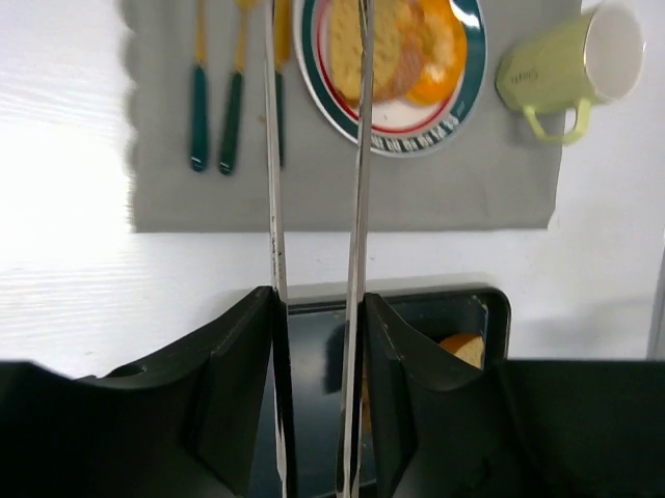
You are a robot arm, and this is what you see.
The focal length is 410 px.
Q: Give an estimate of the distance between the spot at <104, 84> and the slice at <386, 47>. Tell me briefly.
A: Looks like 23.1 cm.
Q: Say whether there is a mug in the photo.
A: Yes, there is.
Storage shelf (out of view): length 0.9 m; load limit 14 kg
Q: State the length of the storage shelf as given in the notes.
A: The storage shelf is 0.9 m long.
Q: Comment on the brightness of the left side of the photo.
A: Very bright, with washed-out glare.
Q: closer to camera: the spot at <574, 175> or the plate at <416, 140>? Answer in a sentence.
A: It's the plate at <416, 140>.
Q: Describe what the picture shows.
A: A gripper hangs over a white table with a dark tray below and a grey mat above, which holds utensils, a plate of food and a green mug.
Q: Which one's nearer, the spot at <104, 84> or the spot at <490, 146>? Answer in a sentence.
A: The nearer one is the spot at <104, 84>.
Q: Need depth of the slice at <386, 47> from the camera. Tell me briefly.
A: Approximately 35.7 cm.
